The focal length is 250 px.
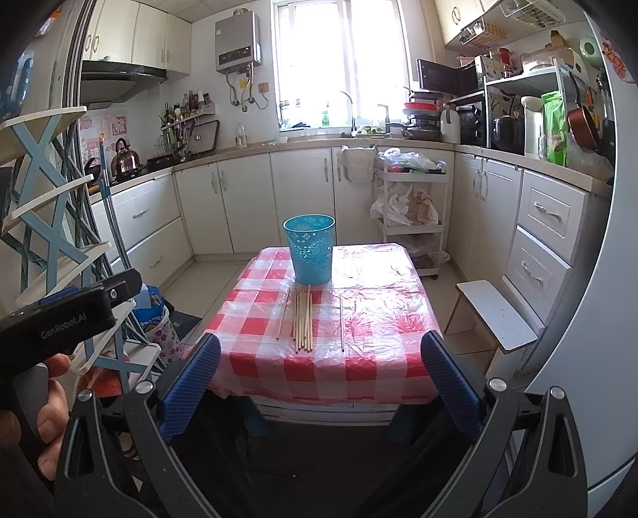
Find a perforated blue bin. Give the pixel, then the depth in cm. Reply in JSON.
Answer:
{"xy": [310, 249], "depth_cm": 59.5}

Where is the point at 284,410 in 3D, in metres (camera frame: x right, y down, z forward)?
(-0.126, 0.494, 0.733)

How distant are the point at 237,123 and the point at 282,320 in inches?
74.34

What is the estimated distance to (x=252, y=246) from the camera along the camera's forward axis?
1690 mm

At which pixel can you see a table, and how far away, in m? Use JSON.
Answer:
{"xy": [358, 381], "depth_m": 0.411}

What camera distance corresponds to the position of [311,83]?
1.605 meters

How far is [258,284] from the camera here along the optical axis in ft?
2.199

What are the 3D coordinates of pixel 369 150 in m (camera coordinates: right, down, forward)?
(0.254, -0.604, 1.154)

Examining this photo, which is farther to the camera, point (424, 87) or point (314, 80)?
point (314, 80)

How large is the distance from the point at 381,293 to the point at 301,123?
1728 millimetres

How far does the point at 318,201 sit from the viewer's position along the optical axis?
1.475 metres

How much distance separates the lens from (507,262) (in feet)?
2.600

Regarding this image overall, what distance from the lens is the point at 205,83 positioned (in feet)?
5.015

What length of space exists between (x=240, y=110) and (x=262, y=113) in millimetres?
205

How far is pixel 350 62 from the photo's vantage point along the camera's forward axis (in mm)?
1471

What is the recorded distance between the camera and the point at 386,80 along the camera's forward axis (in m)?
1.515

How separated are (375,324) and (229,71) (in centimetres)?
215.0

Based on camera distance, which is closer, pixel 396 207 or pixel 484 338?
pixel 484 338
